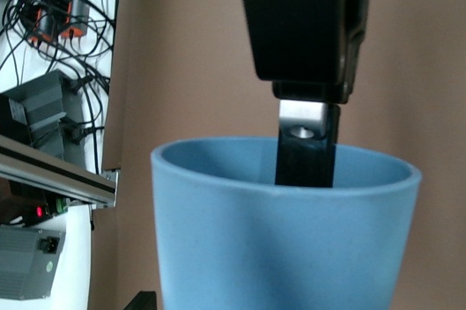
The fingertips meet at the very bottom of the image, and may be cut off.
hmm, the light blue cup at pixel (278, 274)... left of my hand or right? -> Right
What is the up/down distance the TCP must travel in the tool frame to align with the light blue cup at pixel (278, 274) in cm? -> 4.1 centimetres up
